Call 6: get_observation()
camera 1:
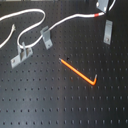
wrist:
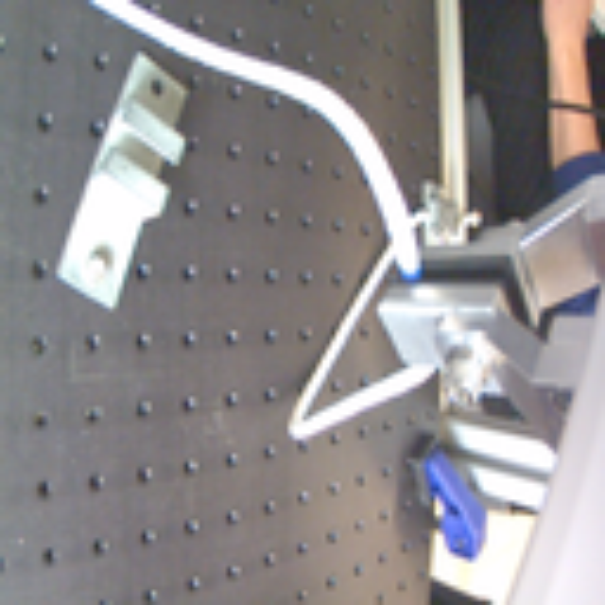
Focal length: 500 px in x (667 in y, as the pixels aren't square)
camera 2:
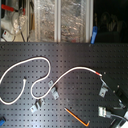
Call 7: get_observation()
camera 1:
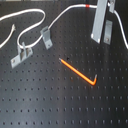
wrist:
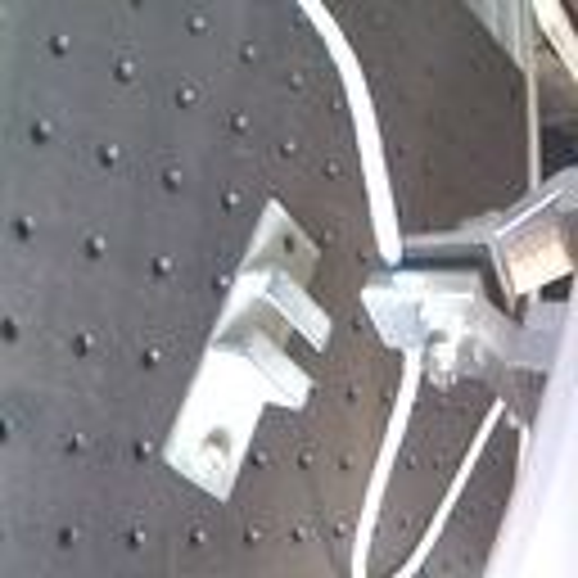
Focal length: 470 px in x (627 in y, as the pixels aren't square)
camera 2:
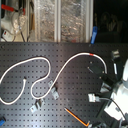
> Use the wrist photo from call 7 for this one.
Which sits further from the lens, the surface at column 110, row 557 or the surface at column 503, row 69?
The surface at column 503, row 69, by depth.
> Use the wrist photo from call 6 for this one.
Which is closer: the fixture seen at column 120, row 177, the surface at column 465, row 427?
The fixture seen at column 120, row 177, by the look of it.
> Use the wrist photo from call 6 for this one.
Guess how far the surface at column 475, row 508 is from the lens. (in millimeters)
355 mm.
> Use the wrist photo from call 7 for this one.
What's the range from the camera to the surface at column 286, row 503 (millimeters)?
Close to 195 mm.
